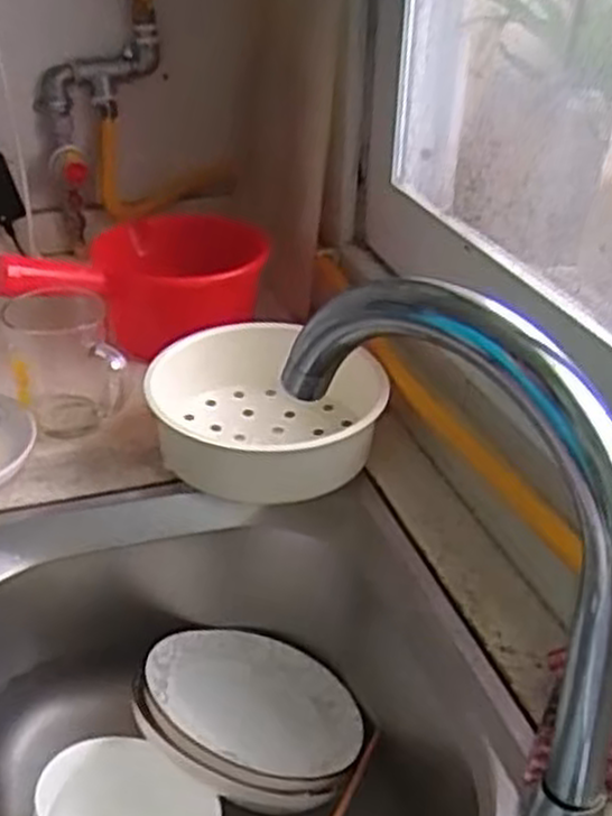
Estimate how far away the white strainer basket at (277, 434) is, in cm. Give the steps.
Opposite edges: (144, 397), (390, 397)
True span ~ 20.4 cm
Span in pixels = 390 - 144 = 246 px
Focal length ~ 890 px
Distance = focal length * true span / span in pixels = 890 * 20.4 / 246 = 73.8 cm
